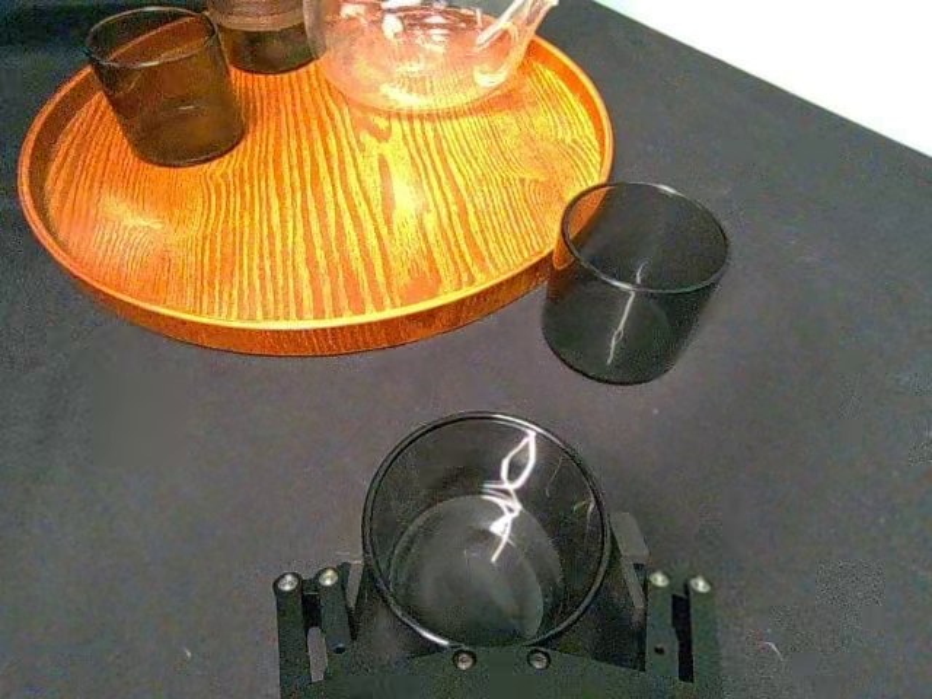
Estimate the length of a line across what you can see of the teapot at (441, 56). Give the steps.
Real span ~ 12.6 cm
Edge pixels: (318, 56), (523, 56)
Span in pixels = 523 - 318 = 205 px
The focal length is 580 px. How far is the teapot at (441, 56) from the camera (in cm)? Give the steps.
Distance from the camera = focal length * real span / span in pixels = 580 * 12.6 / 205 = 35.6 cm
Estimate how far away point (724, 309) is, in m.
0.27
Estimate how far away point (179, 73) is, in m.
0.29
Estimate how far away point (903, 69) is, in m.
0.36
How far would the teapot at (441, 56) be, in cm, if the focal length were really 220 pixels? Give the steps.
Distance from the camera = focal length * real span / span in pixels = 220 * 12.6 / 205 = 13.5 cm
